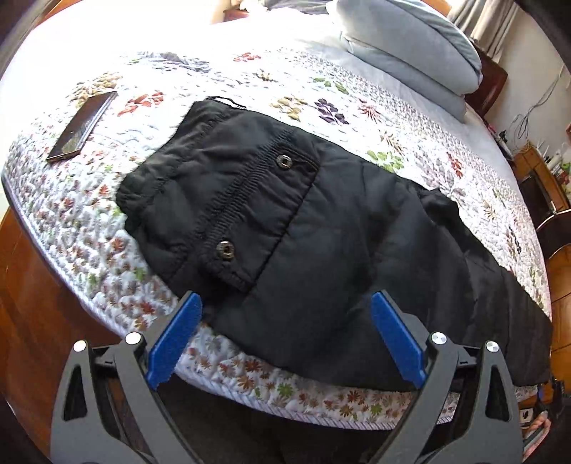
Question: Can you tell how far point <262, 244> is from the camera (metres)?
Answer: Approx. 0.154m

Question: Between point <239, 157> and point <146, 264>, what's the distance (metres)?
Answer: Approx. 0.118m

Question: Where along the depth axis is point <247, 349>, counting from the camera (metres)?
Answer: Approx. 0.140m

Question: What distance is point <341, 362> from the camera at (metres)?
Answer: Approx. 0.143m

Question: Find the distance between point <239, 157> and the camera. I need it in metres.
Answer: Approx. 0.162m

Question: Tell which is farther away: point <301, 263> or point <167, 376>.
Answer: Point <301, 263>

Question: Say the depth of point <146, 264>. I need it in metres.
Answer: Approx. 0.155m

